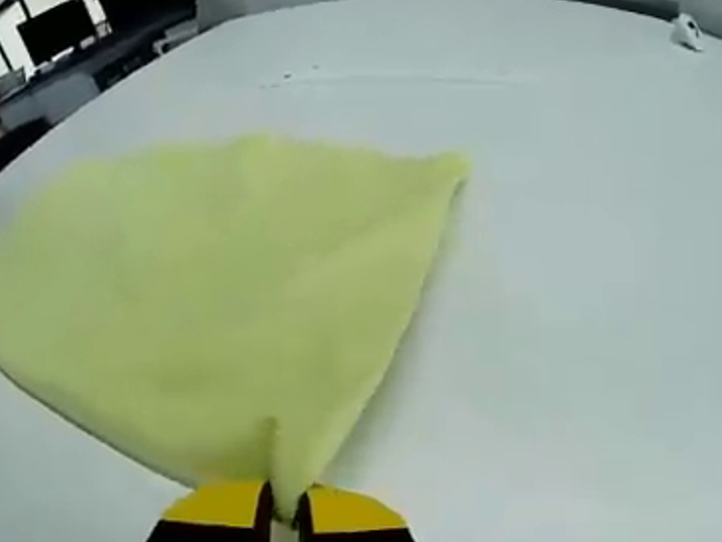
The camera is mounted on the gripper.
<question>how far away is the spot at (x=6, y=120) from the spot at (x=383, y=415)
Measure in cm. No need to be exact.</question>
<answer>303 centimeters</answer>
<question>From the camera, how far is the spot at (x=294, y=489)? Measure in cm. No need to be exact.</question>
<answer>11 centimeters</answer>
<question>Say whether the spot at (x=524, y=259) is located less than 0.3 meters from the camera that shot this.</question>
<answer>yep</answer>
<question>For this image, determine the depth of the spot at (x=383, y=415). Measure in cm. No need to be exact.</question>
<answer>14 centimeters</answer>
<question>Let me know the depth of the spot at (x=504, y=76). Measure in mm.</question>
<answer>349 millimeters</answer>
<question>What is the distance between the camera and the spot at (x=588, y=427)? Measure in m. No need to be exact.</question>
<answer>0.12 meters</answer>
